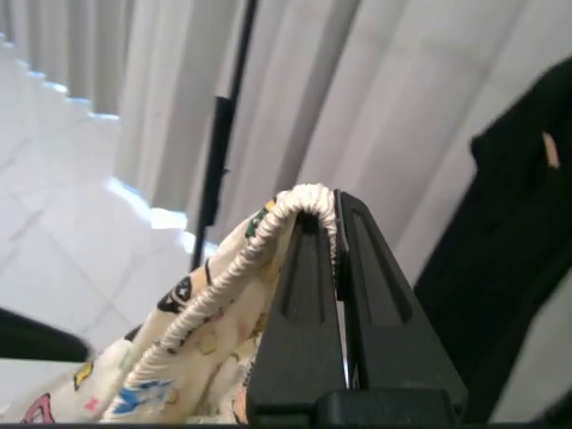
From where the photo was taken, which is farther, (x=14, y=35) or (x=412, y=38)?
(x=14, y=35)

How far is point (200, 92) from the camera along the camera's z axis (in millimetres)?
1369

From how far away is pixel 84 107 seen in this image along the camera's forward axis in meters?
1.938

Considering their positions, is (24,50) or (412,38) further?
(24,50)

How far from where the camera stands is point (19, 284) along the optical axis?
3.574 ft

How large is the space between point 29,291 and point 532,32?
1.398 m

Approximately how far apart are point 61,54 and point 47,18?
0.568ft

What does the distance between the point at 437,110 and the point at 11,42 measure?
2.478 m

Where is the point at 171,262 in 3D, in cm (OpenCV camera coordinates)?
(-38.7, 16.3, 130.9)

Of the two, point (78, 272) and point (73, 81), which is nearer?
point (78, 272)

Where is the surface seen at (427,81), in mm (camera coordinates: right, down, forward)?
(340, -319, 912)

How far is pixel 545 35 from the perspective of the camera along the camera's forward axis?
0.767m

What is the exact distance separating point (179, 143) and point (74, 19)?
36.98 inches

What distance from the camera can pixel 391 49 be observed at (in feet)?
3.129

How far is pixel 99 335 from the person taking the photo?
103.9 cm

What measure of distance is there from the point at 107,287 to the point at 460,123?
1082 mm

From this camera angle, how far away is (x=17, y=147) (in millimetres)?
1556

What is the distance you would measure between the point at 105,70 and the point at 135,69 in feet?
1.825

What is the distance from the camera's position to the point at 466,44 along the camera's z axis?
0.846m

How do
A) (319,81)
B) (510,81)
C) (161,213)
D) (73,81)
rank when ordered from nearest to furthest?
(510,81)
(319,81)
(161,213)
(73,81)

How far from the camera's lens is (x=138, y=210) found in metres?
1.472

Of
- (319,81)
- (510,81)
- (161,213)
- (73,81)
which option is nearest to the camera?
(510,81)

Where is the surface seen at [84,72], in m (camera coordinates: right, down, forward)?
(-1.004, -0.708, 1.929)
